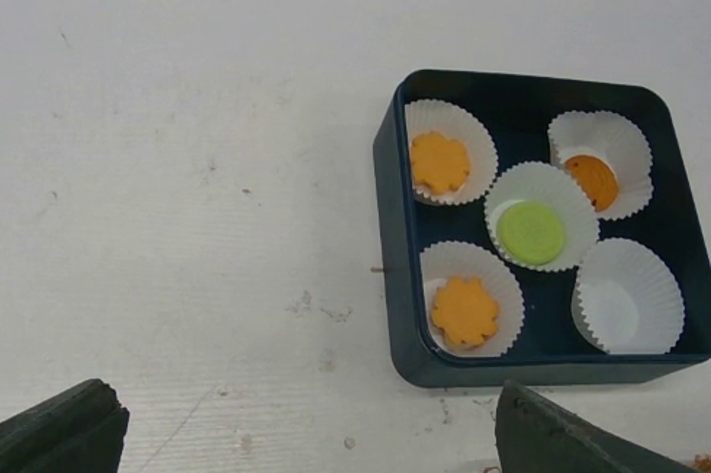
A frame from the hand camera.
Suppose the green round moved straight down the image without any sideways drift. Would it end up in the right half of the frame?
yes
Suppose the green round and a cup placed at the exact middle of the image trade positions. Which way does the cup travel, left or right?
right
